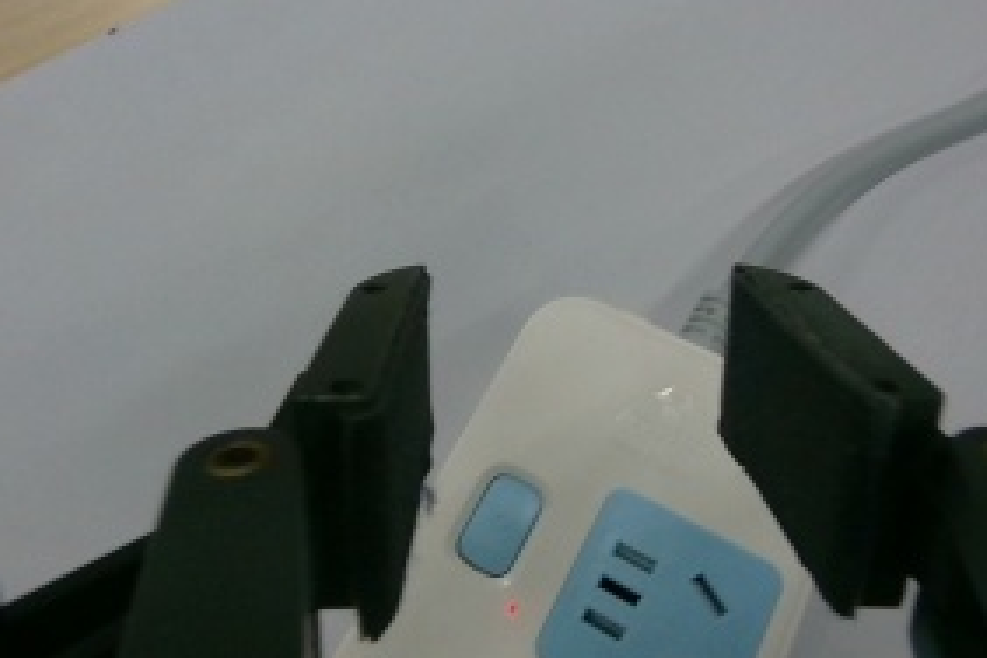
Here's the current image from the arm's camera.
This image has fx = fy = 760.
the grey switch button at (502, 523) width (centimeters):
1.1
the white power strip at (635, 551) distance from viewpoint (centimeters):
14.0
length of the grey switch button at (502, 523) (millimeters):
18
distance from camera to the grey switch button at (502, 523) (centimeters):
14.3
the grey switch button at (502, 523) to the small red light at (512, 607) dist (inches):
0.6
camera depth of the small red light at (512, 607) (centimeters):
13.7
